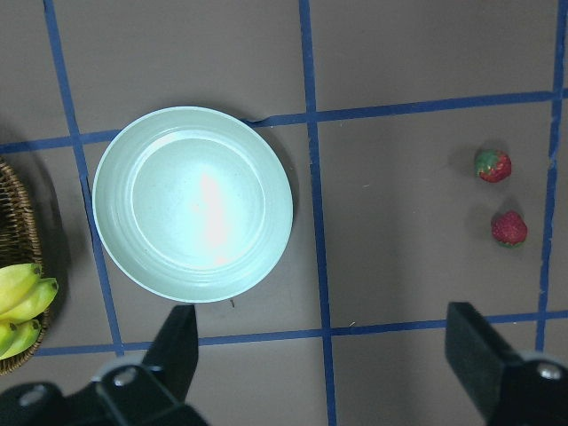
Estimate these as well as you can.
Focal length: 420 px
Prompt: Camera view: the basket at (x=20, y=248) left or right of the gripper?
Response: left

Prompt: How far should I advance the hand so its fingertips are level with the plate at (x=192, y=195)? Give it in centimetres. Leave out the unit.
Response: 27

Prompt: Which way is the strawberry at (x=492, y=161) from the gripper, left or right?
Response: right

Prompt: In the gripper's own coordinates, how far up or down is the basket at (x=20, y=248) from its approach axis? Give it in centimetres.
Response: down by 5

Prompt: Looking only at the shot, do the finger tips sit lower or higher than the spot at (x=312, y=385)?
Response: Higher.

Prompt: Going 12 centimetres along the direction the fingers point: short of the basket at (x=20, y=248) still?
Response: Yes.

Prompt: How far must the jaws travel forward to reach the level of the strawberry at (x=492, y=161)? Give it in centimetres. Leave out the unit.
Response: 26

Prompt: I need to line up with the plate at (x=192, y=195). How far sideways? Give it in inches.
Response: left by 5

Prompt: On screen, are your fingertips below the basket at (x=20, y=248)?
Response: Yes.

